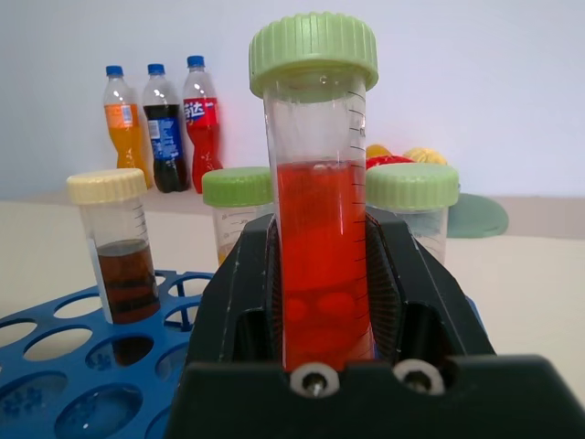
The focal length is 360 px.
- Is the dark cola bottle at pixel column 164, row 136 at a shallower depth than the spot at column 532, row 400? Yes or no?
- No
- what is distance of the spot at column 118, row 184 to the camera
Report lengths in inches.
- 6.6 inches.
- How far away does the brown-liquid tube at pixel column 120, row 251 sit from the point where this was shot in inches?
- Maybe 6.8 inches.
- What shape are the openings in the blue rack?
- Round holes
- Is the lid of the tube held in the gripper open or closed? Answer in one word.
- Closed
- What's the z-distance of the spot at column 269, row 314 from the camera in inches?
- Maybe 2.6 inches.
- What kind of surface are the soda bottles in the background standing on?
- A pale, flat tabletop
